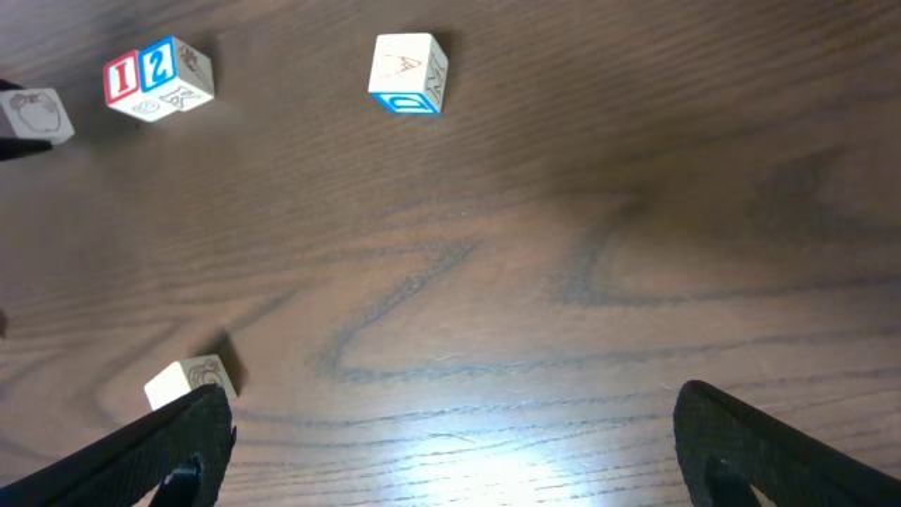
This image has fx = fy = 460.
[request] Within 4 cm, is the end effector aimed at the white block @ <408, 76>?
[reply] Nope
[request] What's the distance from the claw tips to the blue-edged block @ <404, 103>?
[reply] About 0.182 m
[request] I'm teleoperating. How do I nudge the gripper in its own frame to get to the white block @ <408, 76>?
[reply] 0.019 m left; 0.056 m up; 0.167 m forward
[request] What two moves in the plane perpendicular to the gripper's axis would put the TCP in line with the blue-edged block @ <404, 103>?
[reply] 0.023 m left; 0.043 m up
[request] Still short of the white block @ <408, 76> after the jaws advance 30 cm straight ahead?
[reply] Nope
